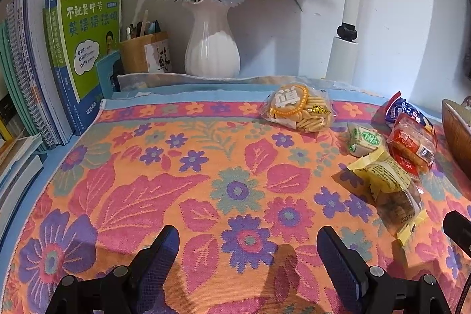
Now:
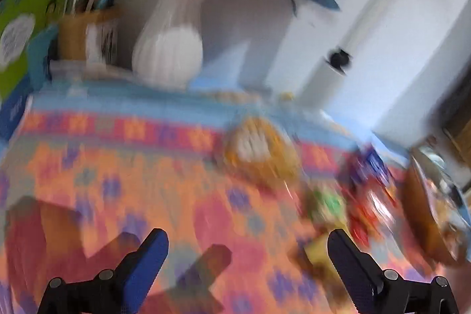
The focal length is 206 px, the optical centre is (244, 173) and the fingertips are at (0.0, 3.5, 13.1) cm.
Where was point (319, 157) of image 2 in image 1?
[351, 109]
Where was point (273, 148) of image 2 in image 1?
[305, 98]
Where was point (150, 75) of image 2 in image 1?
[201, 74]
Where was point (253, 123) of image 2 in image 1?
[285, 86]
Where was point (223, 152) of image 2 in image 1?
[266, 110]
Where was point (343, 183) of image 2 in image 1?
[379, 126]
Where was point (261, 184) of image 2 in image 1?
[302, 131]
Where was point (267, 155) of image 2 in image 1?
[300, 102]
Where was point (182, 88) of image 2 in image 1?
[228, 79]
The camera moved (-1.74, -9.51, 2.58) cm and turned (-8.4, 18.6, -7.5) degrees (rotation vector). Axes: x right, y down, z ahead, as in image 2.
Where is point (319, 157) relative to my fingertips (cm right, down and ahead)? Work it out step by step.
Match in image 1: (351, 109)
Lens distortion: too large to triangulate
Depth: about 25.8 cm
Right of the camera: about 9.8 cm
Down from the camera: about -2.2 cm
From the fingertips = (right, down, depth) - fingertips = (9.8, -2.2, 25.8) - (0.0, 3.5, 13.1) = (9.8, -5.7, 12.7) cm
Would the fingertips close on that exact spot? no
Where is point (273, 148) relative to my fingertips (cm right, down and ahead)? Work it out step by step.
Match in image 1: (305, 98)
Lens distortion: too large to triangulate
Depth: about 19.4 cm
Right of the camera = (x - centre x) * depth / focal length = (273 - 244) * 19.4 / 206 = 2.7 cm
Down from the camera = (y - centre y) * depth / focal length = (148 - 173) * 19.4 / 206 = -2.4 cm
From the fingertips = (right, down, depth) - fingertips = (2.7, -2.4, 19.4) - (0.0, 3.5, 13.1) = (2.7, -5.9, 6.3) cm
Would the fingertips close on that exact spot? no
